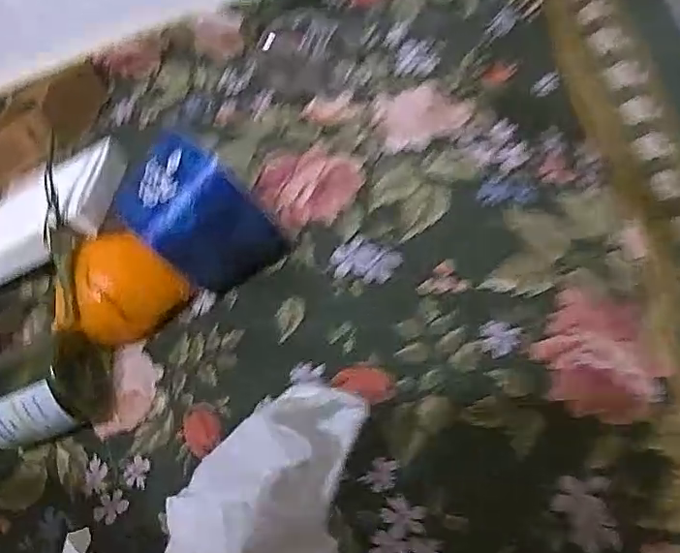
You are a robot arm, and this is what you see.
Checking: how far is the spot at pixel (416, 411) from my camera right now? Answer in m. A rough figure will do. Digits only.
0.20
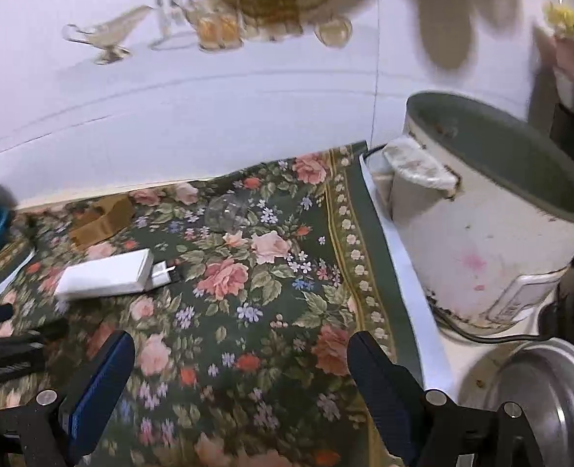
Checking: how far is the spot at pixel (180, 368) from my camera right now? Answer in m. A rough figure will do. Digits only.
0.27
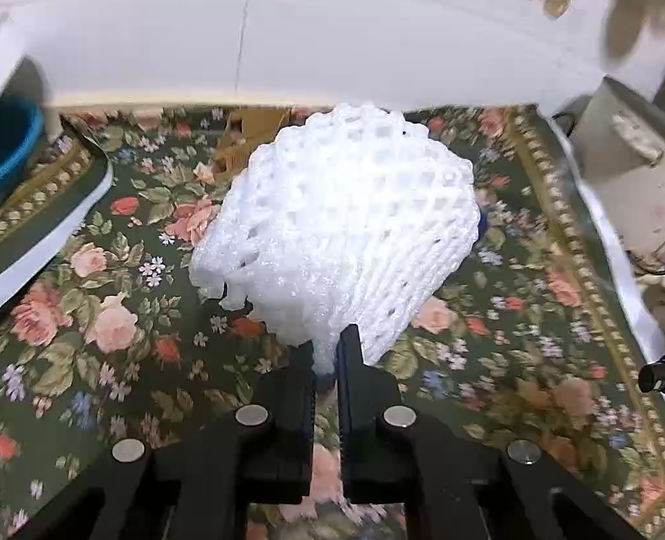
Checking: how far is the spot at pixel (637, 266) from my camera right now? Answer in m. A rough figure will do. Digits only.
0.41
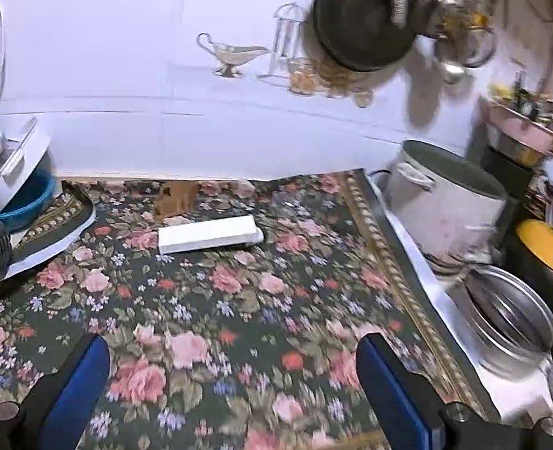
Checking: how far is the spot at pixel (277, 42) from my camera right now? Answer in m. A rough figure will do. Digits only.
0.58
